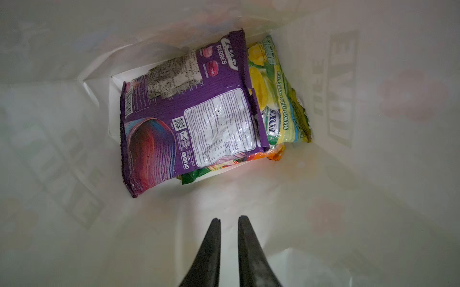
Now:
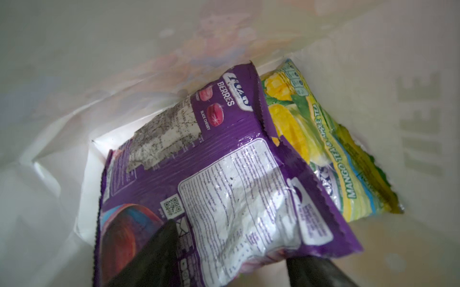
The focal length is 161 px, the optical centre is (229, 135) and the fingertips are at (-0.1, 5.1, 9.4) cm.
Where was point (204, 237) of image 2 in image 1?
[197, 142]
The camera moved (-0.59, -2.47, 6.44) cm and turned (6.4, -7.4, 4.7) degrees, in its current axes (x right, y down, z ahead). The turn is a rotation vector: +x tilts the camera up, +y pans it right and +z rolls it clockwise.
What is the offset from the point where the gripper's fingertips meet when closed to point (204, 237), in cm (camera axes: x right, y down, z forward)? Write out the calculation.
Same point in image 1: (197, 142)
Lens distortion: small
With the camera's turn undone = (197, 142) rotated by (-6.4, 7.4, -4.7) degrees = (219, 162)
Shift in y = 162 - 237 = -75 px
Pixels from centre = 162 - 135 = 27 px
Depth = (focal length * move down - pixels from centre * move ahead) / shift = (161 * (-2.47) - 27 * 6.44) / (-75) = (-397.67 - 173.88) / (-75) = -571.55 / (-75) = 7.6 cm
Right of the camera ≈ -1.2 cm
Down from the camera ≈ 4.5 cm
Offset = (right, down, depth) - fingertips = (-1.2, 4.5, 7.6) - (-0.1, 5.1, 9.4) = (-1.1, -0.6, -1.8) cm
Would the fingertips close on that exact spot? maybe
